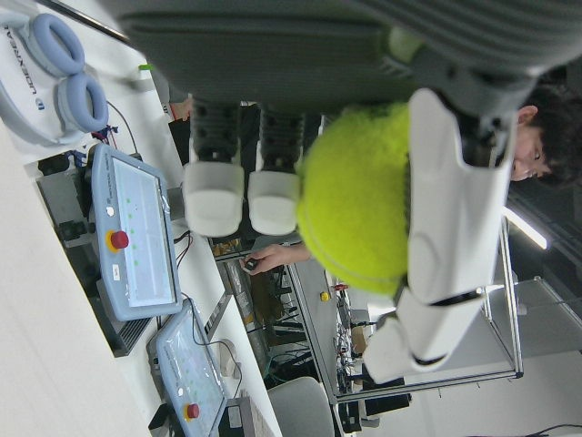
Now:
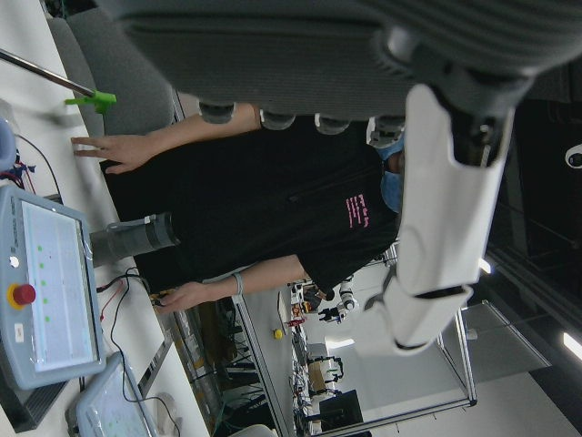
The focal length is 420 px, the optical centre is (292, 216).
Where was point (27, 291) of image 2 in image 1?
[123, 237]
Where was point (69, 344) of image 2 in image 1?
[153, 286]
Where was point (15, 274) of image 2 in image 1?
[110, 222]
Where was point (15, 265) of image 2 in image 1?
[111, 214]
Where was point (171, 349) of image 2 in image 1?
[231, 300]
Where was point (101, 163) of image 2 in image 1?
[169, 124]
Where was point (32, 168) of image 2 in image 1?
[115, 129]
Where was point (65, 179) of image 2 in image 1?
[141, 140]
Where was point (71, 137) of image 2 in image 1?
[145, 100]
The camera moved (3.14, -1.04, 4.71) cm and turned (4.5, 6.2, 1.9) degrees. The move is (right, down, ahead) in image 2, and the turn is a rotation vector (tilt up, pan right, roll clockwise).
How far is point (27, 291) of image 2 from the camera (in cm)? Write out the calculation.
Same point in image 1: (123, 237)
Lens distortion: small
Corrected for the turn = (123, 237) rotated by (-4.5, -6.2, -1.9) degrees = (67, 279)
Shift in x = 67 - 27 = 40 px
Pixels from centre = 67 - 292 = -225 px
Depth = (focal length * move right - pixels from centre * move ahead) / shift = (420 * 3.14 - (-225) * 4.71) / 40 = (1318.8 - (-1059.75)) / 40 = 2378.55 / 40 = 59.5 cm
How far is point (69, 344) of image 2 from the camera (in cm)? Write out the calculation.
Same point in image 1: (153, 286)
Lens distortion: small
Corrected for the turn = (153, 286) rotated by (-4.5, -6.2, -1.9) degrees = (101, 330)
Shift in x = 101 - 69 = 32 px
Pixels from centre = 101 - 292 = -191 px
Depth = (focal length * move right - pixels from centre * move ahead) / shift = (420 * 3.14 - (-191) * 4.71) / 32 = (1318.8 - (-899.61)) / 32 = 2218.41 / 32 = 69.3 cm
